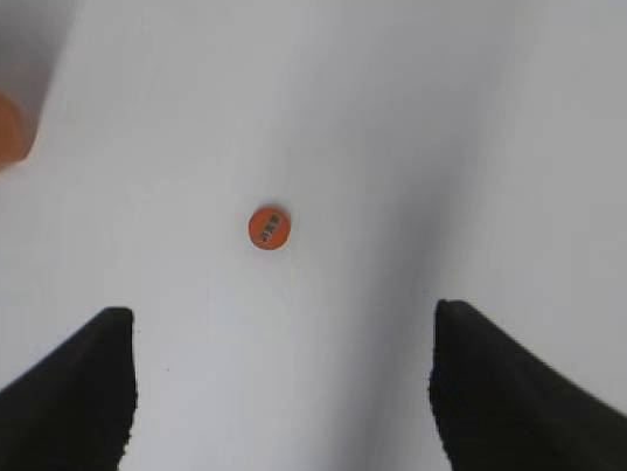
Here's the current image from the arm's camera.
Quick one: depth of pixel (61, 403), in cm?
8.3

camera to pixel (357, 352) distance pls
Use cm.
39.0

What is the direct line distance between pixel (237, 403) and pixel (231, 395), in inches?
0.3

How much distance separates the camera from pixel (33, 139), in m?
0.383

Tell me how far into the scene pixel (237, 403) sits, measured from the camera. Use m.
0.385

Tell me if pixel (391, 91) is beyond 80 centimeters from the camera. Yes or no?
No

